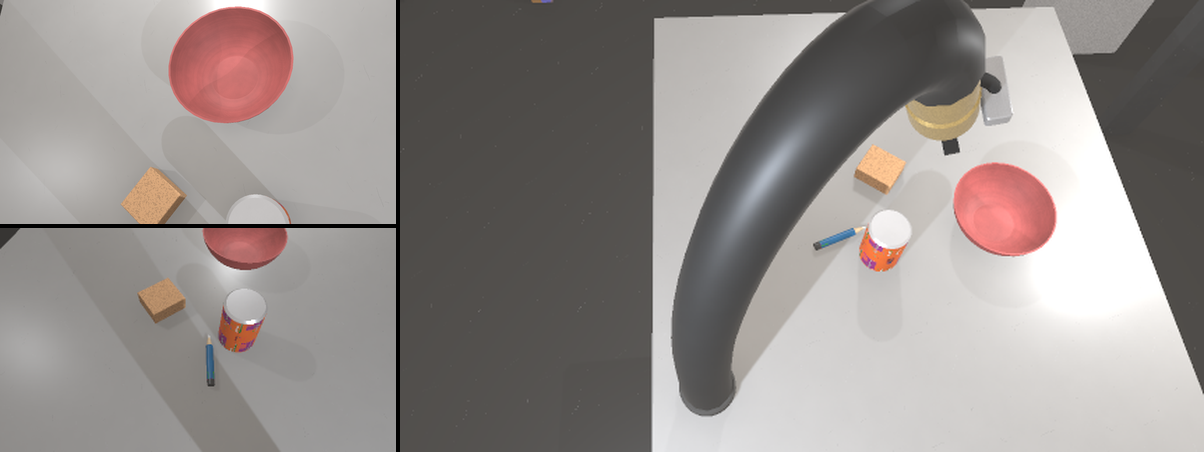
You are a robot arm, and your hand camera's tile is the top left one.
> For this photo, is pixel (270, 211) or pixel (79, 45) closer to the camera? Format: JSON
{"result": "pixel (270, 211)"}
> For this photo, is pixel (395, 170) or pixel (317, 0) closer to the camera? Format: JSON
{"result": "pixel (395, 170)"}
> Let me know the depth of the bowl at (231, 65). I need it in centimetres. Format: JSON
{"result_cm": 55.6}
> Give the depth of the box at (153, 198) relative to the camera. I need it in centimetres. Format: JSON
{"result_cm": 49.8}
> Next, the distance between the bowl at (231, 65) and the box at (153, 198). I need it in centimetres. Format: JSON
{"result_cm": 25.2}
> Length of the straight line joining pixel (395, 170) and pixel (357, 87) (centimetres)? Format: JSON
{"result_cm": 12.9}
